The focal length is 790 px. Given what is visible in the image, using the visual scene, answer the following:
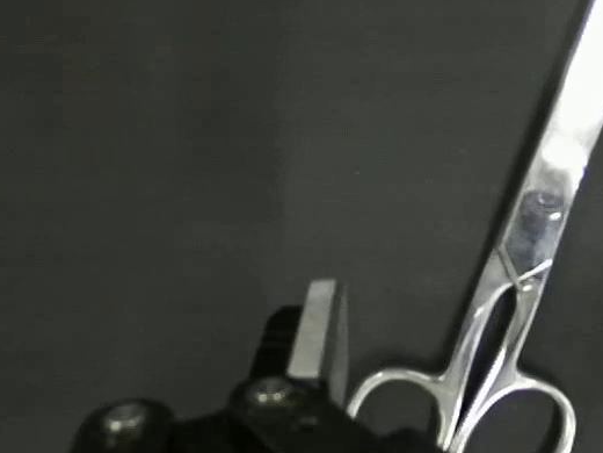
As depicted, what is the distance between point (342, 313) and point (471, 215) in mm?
42

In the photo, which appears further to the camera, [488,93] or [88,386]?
[88,386]

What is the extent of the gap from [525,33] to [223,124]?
0.070m

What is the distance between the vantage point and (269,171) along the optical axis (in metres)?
0.179

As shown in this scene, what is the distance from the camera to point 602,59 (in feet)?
0.547

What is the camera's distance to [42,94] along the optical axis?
0.181 metres

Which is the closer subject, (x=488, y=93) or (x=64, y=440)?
(x=488, y=93)

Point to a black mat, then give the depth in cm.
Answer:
(56, 107), 18.1 cm

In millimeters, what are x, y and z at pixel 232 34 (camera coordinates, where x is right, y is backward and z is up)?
(-14, -174, 42)

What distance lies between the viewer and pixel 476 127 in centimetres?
17.3

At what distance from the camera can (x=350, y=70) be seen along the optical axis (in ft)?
0.568

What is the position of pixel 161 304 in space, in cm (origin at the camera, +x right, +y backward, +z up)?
(-3.1, -18.8, -1.8)

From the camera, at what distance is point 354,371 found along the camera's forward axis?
0.186 metres

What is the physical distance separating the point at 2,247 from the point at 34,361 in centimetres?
2.7

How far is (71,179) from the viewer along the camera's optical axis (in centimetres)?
18.4

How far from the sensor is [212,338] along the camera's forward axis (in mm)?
188

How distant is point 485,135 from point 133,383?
0.326 ft
